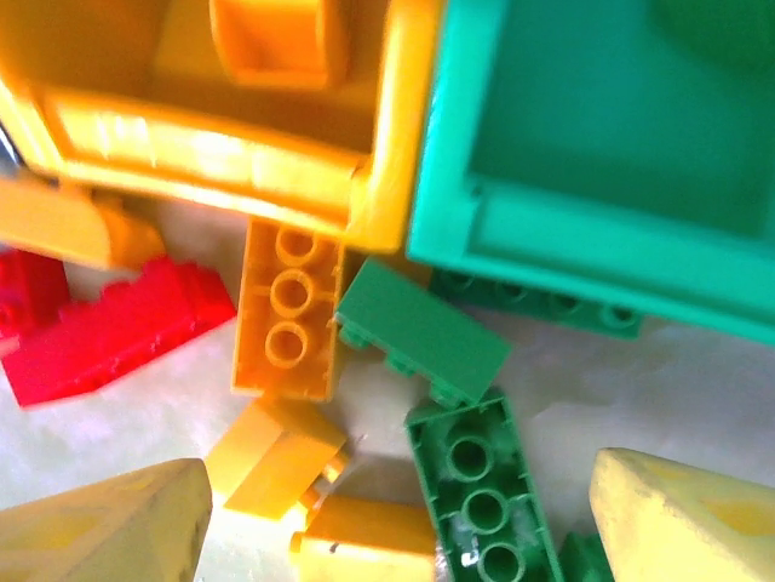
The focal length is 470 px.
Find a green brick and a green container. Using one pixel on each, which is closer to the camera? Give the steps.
Green brick: pixel (429, 340), depth ≈ 13.3 cm
Green container: pixel (598, 158), depth ≈ 15.7 cm
Depths: 13.3 < 15.7
Closer: green brick
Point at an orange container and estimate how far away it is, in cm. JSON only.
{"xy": [122, 120], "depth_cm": 12.9}
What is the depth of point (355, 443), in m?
0.165
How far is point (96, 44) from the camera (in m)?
0.147
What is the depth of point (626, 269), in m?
0.122
